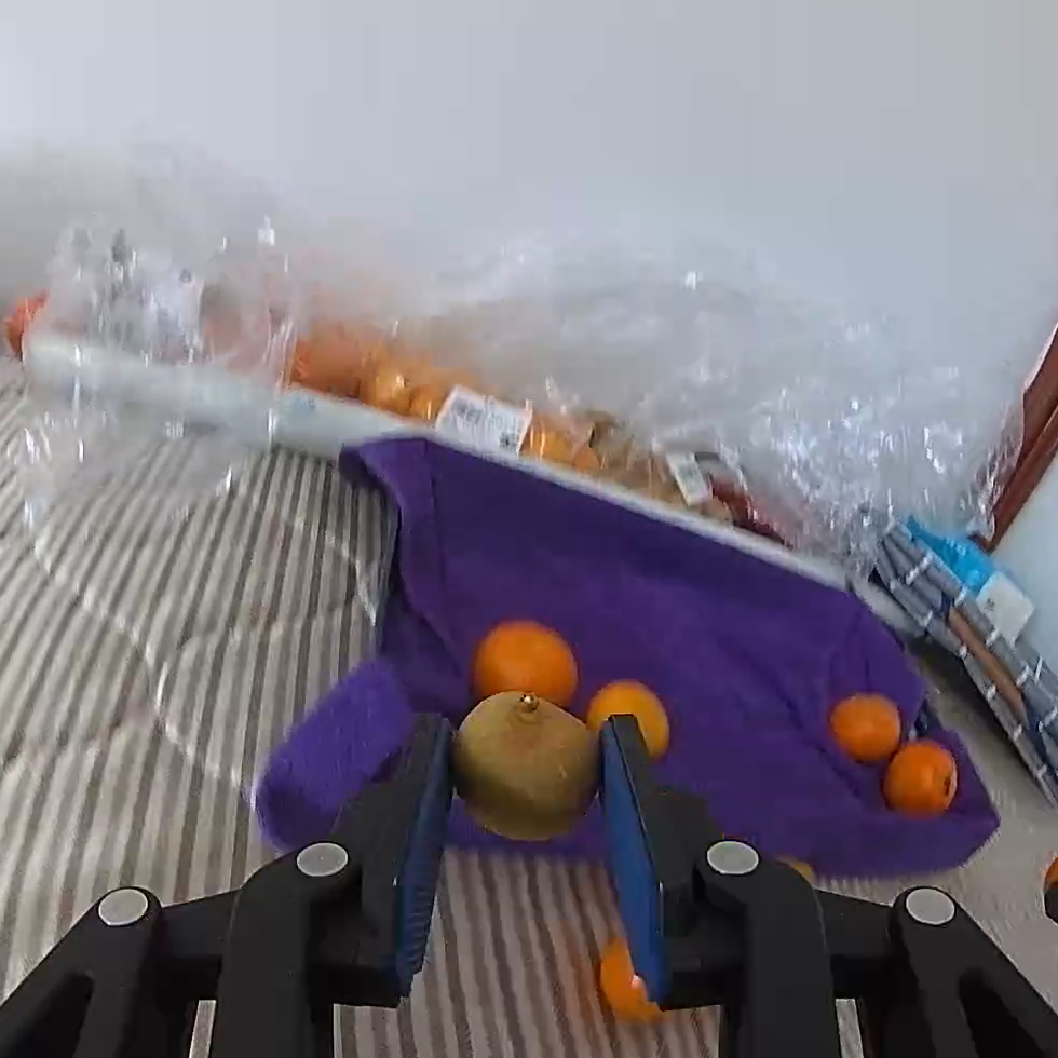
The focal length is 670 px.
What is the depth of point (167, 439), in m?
0.312
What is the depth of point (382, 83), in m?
0.361
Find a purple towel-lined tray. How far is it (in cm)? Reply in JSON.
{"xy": [643, 593], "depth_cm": 37.1}
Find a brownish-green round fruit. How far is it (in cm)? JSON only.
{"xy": [525, 778], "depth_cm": 10.9}
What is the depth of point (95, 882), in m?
0.139
